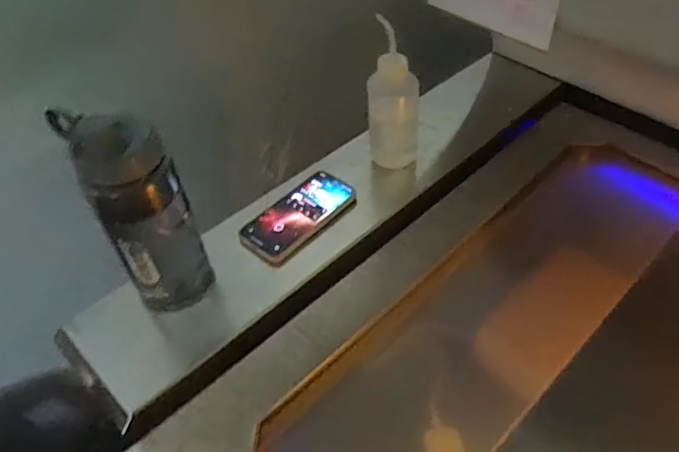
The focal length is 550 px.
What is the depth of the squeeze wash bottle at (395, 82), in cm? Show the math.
Opposite edges: (384, 16), (384, 168)
Actual size ≈ 21.7 cm
Size in the image = 168 − 16 = 152 px
Depth = focal length × actual size ÷ size in the image = 550 × 21.7 ÷ 152 = 78.5 cm
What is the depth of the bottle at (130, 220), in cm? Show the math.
Opposite edges: (92, 114), (188, 306)
Actual size ≈ 23.4 cm
Size in the image = √((188 − 92)² + (306 − 114)²) = 215 px
Depth = focal length × actual size ÷ size in the image = 550 × 23.4 ÷ 215 = 59.9 cm
